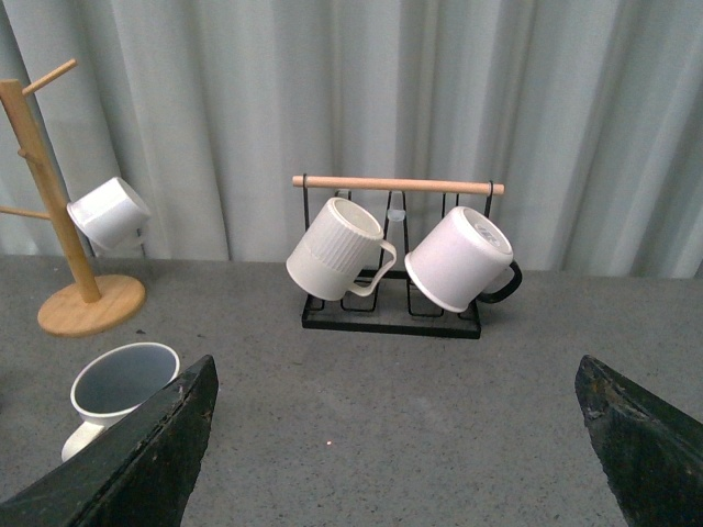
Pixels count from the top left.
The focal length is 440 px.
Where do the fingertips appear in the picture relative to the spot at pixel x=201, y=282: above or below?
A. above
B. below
B
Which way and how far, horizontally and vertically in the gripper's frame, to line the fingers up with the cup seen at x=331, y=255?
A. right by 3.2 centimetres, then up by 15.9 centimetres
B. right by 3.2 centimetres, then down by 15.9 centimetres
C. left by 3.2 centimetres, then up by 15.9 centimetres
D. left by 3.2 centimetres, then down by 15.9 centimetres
D
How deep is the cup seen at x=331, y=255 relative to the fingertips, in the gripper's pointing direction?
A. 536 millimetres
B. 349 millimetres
B
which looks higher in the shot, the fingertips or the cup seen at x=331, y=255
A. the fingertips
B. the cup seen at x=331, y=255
B
